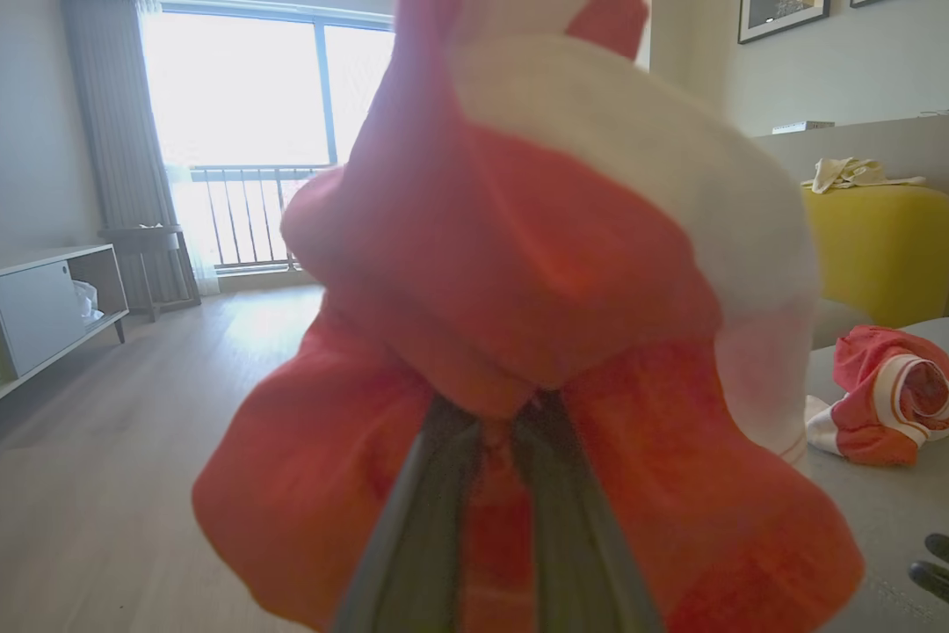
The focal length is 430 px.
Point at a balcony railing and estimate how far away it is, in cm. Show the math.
Position in the image: (249, 190)
Edge pixels: (260, 165), (260, 271)
Size in pixels = 271 − 165 = 106 px
Actual size ≈ 81.3 cm
Distance from the camera = focal length × actual size ÷ size in pixels = 430 × 81.3 ÷ 106 = 329.8 cm
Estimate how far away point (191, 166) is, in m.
3.07
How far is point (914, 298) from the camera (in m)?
1.12
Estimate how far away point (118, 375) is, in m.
1.69
